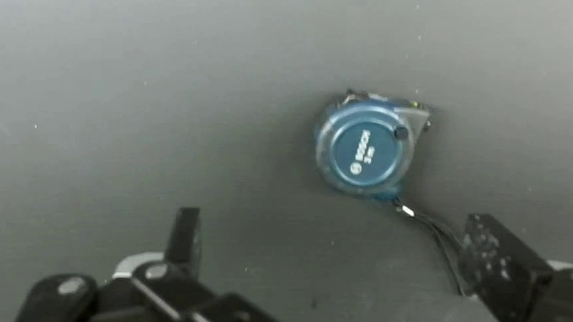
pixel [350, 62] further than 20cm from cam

yes

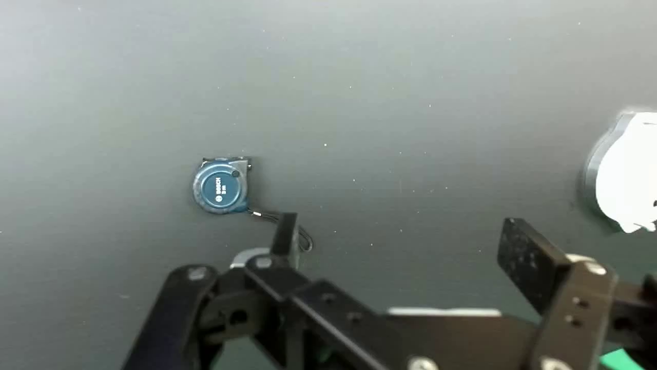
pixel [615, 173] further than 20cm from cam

yes

